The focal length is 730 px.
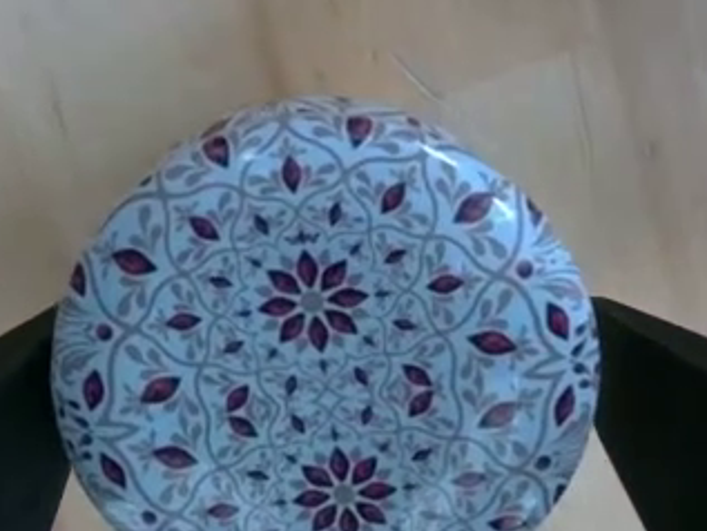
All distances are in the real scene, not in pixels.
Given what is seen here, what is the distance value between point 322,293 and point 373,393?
0.014 meters

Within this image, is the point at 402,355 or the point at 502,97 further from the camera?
the point at 502,97

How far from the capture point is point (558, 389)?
9.1 cm

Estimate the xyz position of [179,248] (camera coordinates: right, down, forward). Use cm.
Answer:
(-2.0, -0.2, 8.1)

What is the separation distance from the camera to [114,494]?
0.089 metres

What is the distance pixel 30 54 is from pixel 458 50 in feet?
0.216

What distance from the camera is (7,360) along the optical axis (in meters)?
0.081

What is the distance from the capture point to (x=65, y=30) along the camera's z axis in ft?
0.335

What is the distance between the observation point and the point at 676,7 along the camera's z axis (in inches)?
4.65

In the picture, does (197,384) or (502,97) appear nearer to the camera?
(197,384)

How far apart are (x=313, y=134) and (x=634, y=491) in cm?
6.3

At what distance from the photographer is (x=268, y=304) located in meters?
0.084

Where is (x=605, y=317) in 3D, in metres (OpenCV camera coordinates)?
(0.034, 0.007, 0.104)

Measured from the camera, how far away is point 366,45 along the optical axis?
11.1cm

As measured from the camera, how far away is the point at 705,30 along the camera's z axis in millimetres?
120

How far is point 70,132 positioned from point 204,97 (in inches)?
0.85

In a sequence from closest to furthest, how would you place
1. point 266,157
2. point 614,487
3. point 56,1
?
point 266,157
point 56,1
point 614,487

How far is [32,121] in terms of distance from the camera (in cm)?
10.6

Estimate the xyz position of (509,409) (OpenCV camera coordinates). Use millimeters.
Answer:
(18, 17, 90)

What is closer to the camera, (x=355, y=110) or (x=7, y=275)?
(x=355, y=110)

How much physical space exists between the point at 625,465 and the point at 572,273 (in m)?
0.031

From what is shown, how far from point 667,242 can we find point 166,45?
0.090 meters

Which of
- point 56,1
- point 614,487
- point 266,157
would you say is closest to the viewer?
point 266,157
